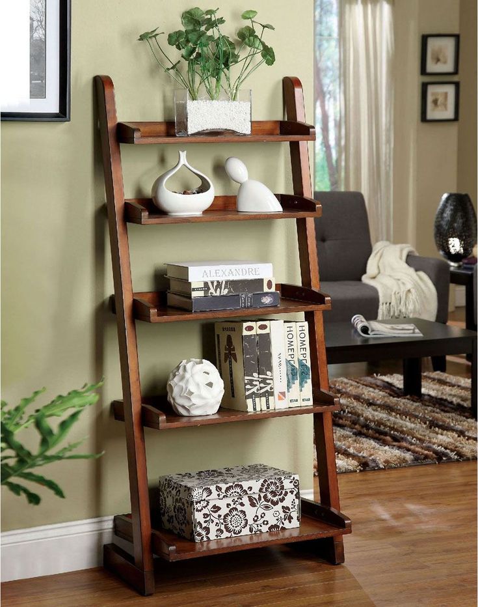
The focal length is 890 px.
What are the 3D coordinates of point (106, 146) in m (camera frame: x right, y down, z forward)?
(-0.36, -0.43, 2.43)

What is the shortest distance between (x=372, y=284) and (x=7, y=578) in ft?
11.5

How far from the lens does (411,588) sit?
96.6 inches

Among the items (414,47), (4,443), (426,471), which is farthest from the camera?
(414,47)

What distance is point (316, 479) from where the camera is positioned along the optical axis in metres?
3.48

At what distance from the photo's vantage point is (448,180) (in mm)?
7852

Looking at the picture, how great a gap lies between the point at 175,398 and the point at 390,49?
19.0ft

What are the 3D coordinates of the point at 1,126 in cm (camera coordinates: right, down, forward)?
(-65, -48, 243)

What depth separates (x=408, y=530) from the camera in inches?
114

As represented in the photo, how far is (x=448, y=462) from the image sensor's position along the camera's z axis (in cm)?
366

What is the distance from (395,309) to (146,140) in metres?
3.36

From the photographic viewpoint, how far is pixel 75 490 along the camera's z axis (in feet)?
8.58

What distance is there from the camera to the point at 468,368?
5410mm

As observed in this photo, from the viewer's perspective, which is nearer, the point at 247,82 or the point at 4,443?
the point at 4,443

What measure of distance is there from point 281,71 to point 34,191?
83 centimetres

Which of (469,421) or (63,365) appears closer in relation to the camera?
(63,365)

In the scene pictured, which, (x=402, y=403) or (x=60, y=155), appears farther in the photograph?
(x=402, y=403)

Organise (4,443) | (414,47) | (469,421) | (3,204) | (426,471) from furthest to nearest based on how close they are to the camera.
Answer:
(414,47), (469,421), (426,471), (3,204), (4,443)

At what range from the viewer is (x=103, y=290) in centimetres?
259

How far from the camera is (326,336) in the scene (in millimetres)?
4203

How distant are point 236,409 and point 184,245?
52 cm

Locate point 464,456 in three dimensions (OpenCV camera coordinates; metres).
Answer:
(0.94, 0.63, 3.71)

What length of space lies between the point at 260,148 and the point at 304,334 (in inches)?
23.1
